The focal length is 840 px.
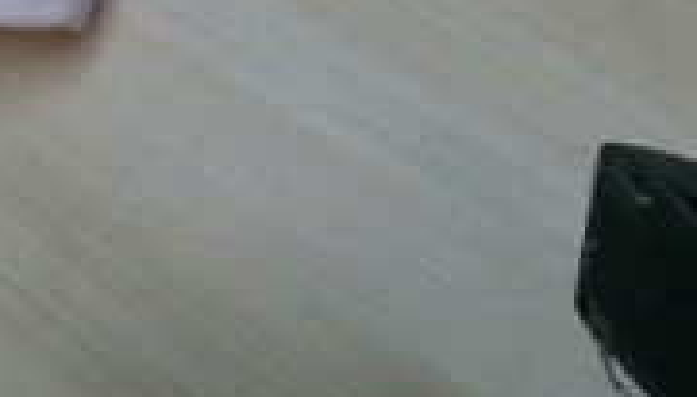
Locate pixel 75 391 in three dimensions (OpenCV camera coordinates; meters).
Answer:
(-0.043, 0.031, 0.130)

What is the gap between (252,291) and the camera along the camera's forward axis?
0.14 meters

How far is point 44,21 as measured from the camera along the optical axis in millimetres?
142

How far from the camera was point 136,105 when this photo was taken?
0.15 meters

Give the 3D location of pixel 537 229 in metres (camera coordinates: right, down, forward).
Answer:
(0.031, 0.005, 0.150)

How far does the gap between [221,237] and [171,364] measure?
0.02m

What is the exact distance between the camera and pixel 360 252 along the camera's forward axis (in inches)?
5.67

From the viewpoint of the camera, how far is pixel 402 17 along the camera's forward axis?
0.535 ft

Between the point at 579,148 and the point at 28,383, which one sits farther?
the point at 579,148

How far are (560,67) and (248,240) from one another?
0.07 metres

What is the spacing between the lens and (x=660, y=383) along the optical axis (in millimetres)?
88

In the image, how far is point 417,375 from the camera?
0.452 feet

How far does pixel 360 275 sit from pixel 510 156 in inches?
1.38

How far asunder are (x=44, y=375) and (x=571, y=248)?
0.292 feet

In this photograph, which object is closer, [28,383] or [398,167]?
[28,383]

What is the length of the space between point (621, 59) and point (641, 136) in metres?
0.02

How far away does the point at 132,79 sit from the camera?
15.2 centimetres

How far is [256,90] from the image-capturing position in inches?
6.04

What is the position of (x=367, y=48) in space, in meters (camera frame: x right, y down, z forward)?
(0.003, -0.028, 0.160)

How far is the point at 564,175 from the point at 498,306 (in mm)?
27
